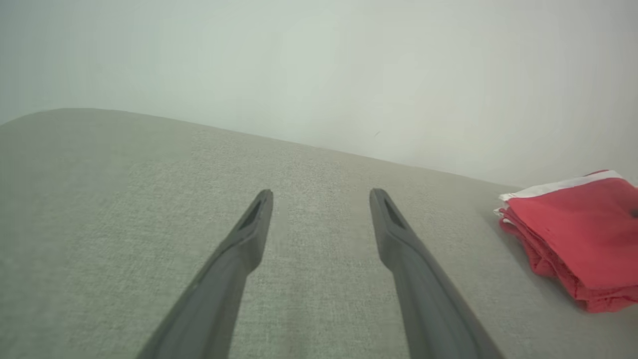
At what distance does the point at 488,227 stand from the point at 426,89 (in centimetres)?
35.6

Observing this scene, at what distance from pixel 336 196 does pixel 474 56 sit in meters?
0.491

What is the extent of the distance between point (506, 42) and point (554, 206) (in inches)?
16.34

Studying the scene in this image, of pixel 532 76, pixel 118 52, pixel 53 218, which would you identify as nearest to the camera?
pixel 53 218

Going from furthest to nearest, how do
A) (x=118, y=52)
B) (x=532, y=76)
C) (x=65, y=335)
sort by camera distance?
(x=532, y=76), (x=118, y=52), (x=65, y=335)

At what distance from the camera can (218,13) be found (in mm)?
426

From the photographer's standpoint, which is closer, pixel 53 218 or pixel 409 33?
pixel 53 218

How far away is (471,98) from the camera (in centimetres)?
56.1

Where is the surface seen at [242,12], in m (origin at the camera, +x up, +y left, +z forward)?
(0.324, 0.141, 0.430)

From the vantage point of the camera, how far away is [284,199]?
0.254 meters

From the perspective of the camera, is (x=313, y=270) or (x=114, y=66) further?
(x=114, y=66)

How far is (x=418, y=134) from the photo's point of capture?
59.8cm

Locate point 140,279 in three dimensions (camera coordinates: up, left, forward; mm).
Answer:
(-60, 119, 156)

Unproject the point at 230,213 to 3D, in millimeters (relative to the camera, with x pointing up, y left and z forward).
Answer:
(-21, 82, 218)

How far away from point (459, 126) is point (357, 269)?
551 mm

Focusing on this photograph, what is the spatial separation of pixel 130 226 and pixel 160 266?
4.9cm

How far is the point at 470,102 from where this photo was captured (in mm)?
566

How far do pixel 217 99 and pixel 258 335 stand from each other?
1.604 ft

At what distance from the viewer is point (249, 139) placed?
36.1cm

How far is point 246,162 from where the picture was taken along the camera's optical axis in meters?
0.298

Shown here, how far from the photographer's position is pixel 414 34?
47.7 centimetres

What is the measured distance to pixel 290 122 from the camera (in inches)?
21.61

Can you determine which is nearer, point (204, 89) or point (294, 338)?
point (294, 338)
